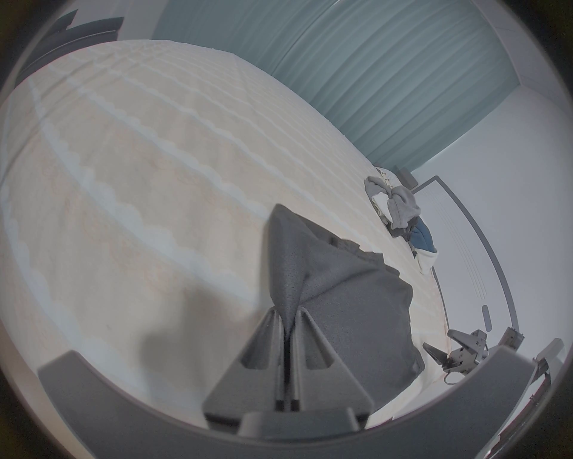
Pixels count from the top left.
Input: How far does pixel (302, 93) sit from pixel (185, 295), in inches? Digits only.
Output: 63.6
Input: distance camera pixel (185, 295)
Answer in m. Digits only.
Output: 0.078
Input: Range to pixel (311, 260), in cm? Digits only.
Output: 13.7
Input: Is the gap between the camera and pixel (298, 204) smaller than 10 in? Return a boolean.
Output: True
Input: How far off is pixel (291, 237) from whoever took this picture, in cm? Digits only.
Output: 13.0
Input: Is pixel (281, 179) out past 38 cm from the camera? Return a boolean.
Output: False
